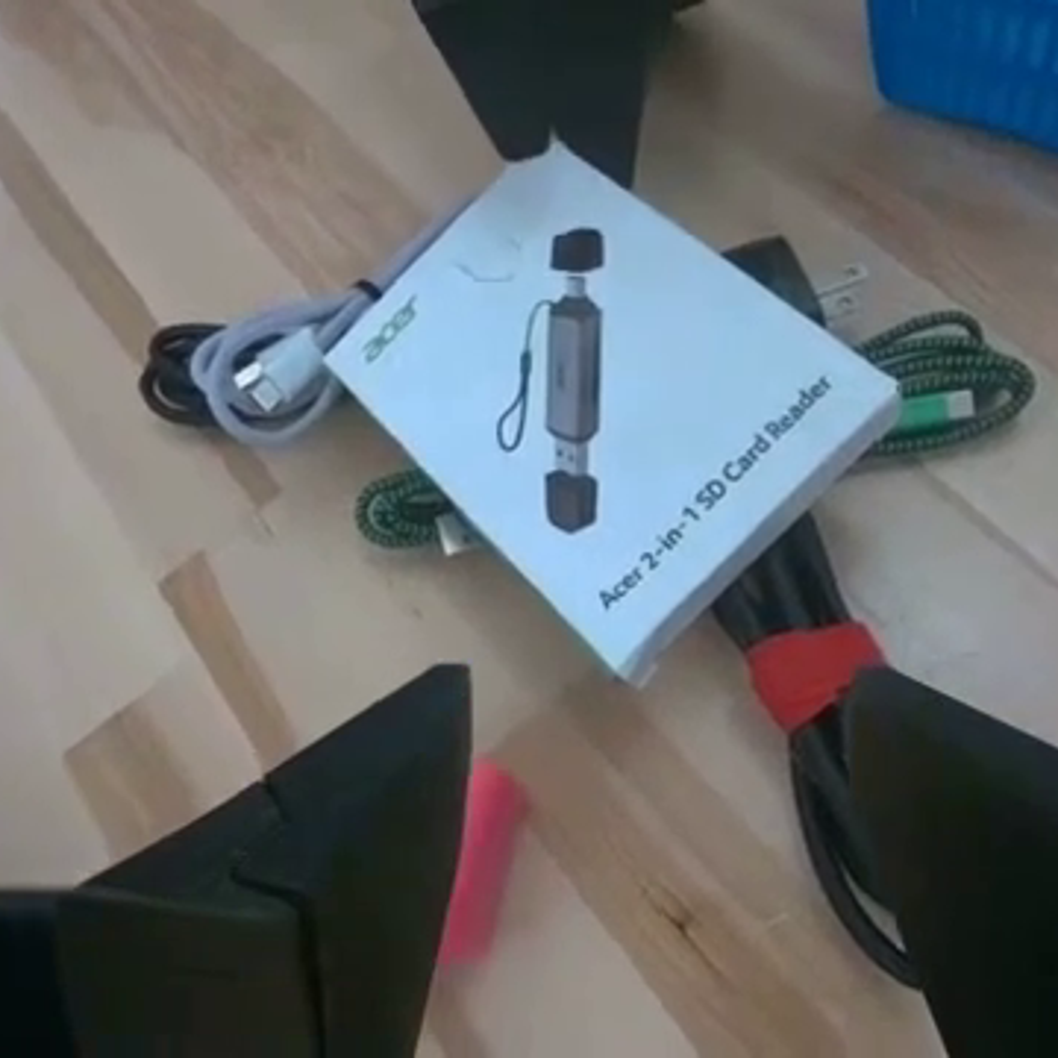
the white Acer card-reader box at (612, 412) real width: 8.3 cm
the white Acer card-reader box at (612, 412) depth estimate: 21.5 cm
